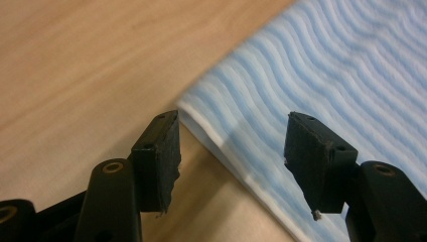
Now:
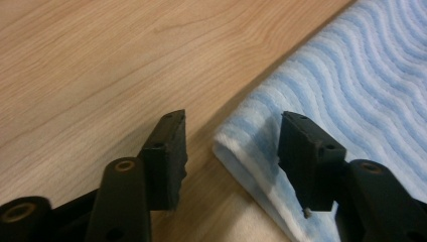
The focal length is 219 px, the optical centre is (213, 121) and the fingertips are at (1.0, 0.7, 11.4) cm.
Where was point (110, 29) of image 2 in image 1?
[95, 27]
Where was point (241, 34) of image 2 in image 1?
[206, 26]
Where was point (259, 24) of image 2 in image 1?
[223, 17]
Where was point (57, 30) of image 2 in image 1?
[53, 30]
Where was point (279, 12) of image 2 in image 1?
[241, 5]
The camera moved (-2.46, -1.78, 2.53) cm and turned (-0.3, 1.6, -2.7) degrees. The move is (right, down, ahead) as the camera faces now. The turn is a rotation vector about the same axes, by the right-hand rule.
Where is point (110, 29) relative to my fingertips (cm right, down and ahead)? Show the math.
Match in image 1: (95, 27)
Lens distortion: small
With the camera's turn undone = (95, 27) rotated by (0.3, -1.6, 2.7) degrees = (91, 18)
Disparity in x = 91 − 110 = -19 px
Pixels from centre = 91 − 213 = -122 px
Depth = (focal length × move right − pixels from centre × move ahead) / disparity = (219 × (-2.46) − (-122) × 2.53) / (-19) = (-538.74 − (-308.66)) / (-19) = -230.08 / (-19) = 12.1 cm
Right of the camera = (x − centre x) × depth / focal length = (110 − 213) × 12.1 / 219 = -5.7 cm
Down from the camera = (y − centre y) × depth / focal length = (29 − 121) × 12.1 / 219 = -5.1 cm
From the fingertips = (right, down, depth) − fingertips = (-5.7, -5.1, 12.1) − (1.0, 0.7, 11.4) = (-6.7, -5.8, 0.7) cm
Would closing now pinch that exact spot? no
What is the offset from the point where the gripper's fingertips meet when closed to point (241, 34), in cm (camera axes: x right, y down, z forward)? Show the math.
Match in image 1: (206, 26)
Lens distortion: small
With the camera's turn undone = (206, 26) rotated by (0.3, -1.6, 2.7) degrees = (204, 24)
Disparity in x = 204 − 241 = -37 px
Pixels from centre = 204 − 213 = -9 px
Depth = (focal length × move right − pixels from centre × move ahead) / disparity = (219 × (-2.46) − (-9) × 2.53) / (-37) = (-538.74 − (-22.77)) / (-37) = -515.97 / (-37) = 13.9 cm
Right of the camera = (x − centre x) × depth / focal length = (241 − 213) × 13.9 / 219 = 1.8 cm
Down from the camera = (y − centre y) × depth / focal length = (34 − 121) × 13.9 / 219 = -5.5 cm
From the fingertips = (right, down, depth) − fingertips = (1.8, -5.5, 13.9) − (1.0, 0.7, 11.4) = (0.8, -6.2, 2.5) cm
Would closing now pinch that exact spot? no
